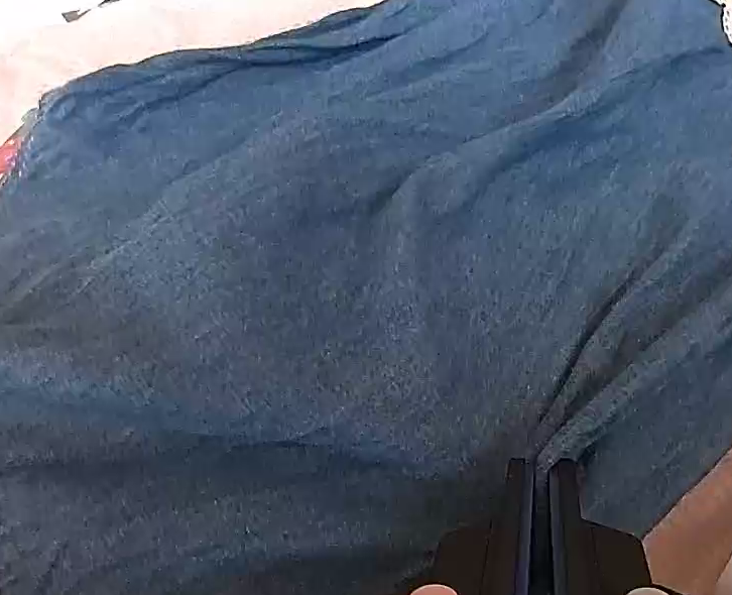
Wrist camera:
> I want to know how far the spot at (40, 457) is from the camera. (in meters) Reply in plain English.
Around 0.111 m.
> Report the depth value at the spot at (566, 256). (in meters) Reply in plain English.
I'd estimate 0.147 m.
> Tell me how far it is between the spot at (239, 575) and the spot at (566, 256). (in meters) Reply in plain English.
Approximately 0.105 m.
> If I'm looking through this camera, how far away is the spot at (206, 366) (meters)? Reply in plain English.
About 0.126 m from the camera.
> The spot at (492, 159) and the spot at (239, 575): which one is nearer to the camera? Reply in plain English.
Closer: the spot at (239, 575)
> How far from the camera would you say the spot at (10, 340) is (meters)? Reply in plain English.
That's 0.129 m.
